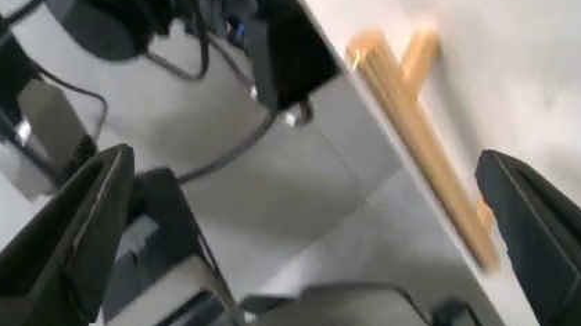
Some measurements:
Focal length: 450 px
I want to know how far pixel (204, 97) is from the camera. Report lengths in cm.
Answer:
74.7 centimeters.
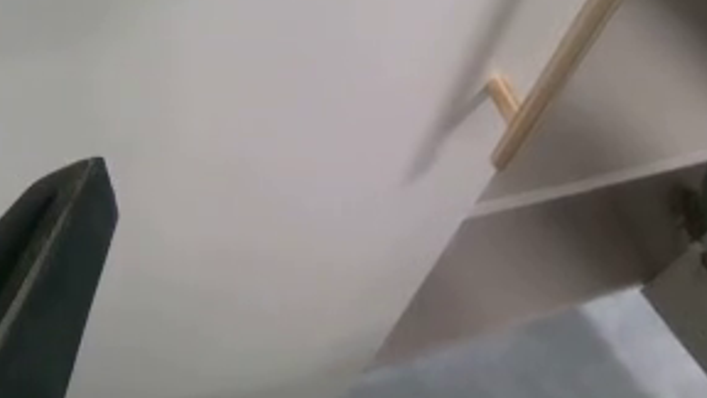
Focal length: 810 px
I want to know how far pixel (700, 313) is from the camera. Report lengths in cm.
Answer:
82.5 centimeters.
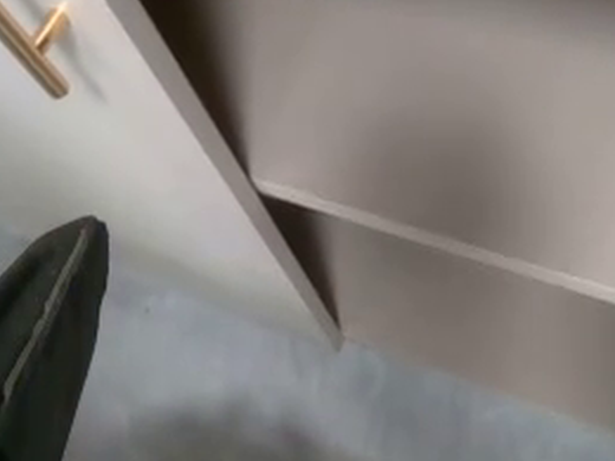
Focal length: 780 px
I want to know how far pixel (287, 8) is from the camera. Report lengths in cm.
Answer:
59.0 centimeters.
